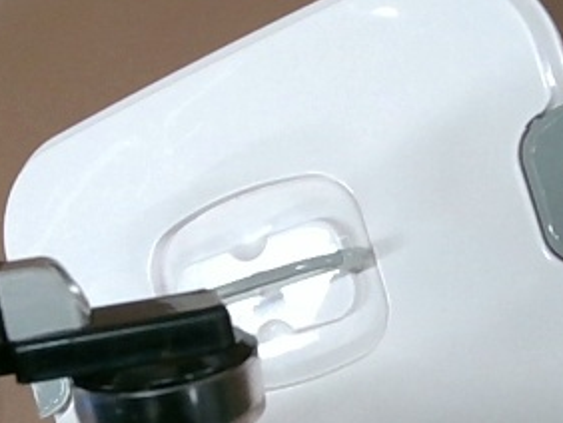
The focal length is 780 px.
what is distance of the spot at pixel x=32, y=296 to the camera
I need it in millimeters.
131mm
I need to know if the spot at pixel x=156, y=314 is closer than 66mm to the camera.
no
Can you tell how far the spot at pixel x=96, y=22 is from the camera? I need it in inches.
24.5in
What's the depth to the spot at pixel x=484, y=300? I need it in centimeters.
32.6cm
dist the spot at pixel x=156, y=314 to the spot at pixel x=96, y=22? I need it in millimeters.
533mm
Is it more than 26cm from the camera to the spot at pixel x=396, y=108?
yes
